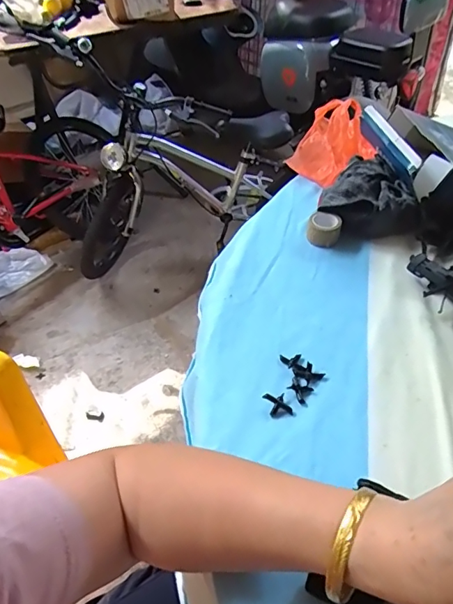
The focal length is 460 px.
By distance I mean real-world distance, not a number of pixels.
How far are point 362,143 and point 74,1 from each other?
1414mm

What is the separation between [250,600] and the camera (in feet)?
0.978

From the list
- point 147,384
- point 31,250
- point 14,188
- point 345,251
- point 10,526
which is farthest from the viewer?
point 14,188

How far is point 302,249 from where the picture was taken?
0.537 metres

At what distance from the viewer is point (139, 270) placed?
1.815 metres

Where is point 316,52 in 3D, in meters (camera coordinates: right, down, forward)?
(0.375, -1.036, 1.932)

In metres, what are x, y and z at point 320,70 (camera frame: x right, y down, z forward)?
(0.397, -0.975, 1.954)

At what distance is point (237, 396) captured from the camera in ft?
1.324

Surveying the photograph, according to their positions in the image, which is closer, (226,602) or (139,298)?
(226,602)

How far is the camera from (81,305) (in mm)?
1700

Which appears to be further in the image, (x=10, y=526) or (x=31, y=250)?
(x=31, y=250)

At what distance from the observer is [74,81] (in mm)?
2388

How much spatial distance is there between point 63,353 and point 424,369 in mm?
1329

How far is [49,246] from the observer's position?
200.1 cm

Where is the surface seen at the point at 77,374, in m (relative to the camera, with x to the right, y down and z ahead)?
(-0.471, 0.231, 1.471)

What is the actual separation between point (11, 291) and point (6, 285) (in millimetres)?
36

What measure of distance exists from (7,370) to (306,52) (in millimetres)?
1805

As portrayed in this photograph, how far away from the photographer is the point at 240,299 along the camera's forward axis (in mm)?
487

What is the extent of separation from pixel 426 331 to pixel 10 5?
4.952ft

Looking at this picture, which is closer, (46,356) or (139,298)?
(46,356)

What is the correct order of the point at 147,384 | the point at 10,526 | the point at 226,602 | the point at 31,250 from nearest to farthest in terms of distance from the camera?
the point at 10,526 → the point at 226,602 → the point at 147,384 → the point at 31,250

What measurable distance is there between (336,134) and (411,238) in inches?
8.01

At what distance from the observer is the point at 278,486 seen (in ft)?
0.903
